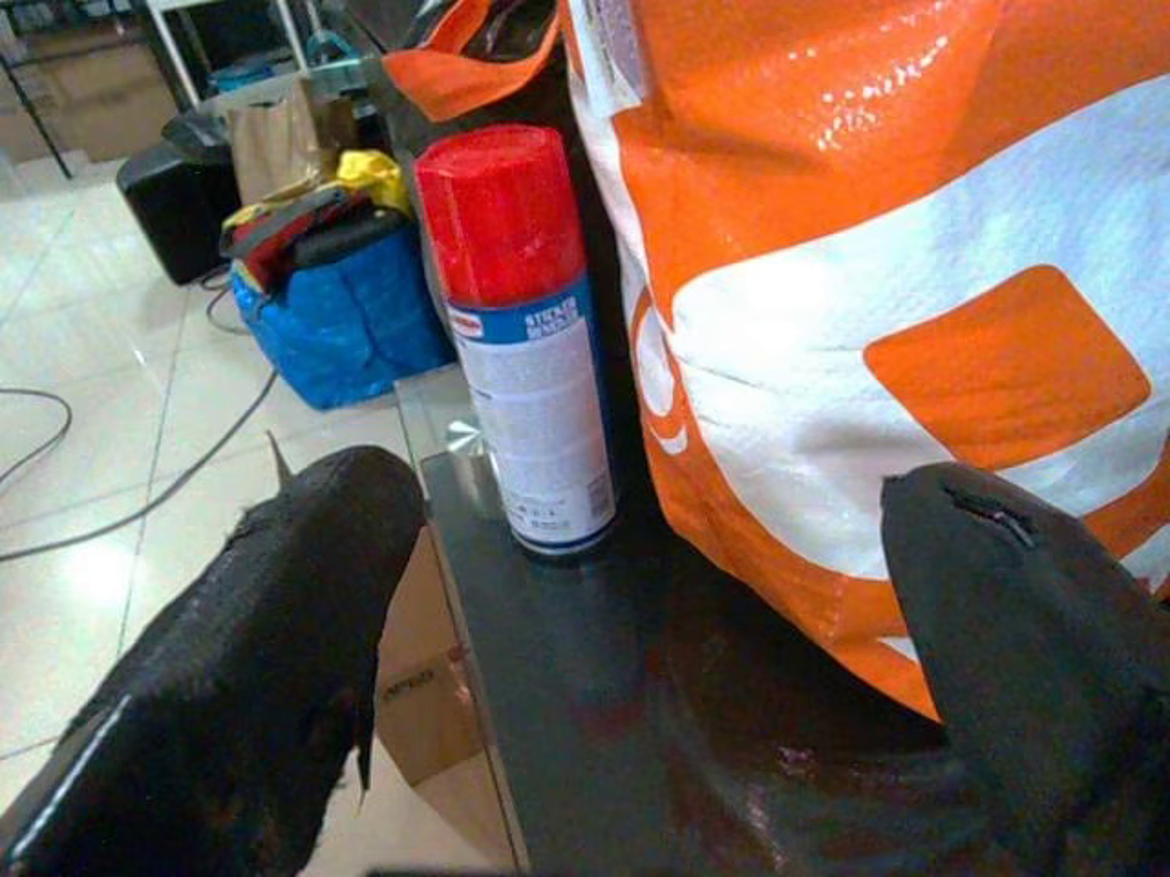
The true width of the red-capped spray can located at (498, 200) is 0.056 meters.
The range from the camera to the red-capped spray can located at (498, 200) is 0.255 meters.
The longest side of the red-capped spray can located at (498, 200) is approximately 0.188 meters.
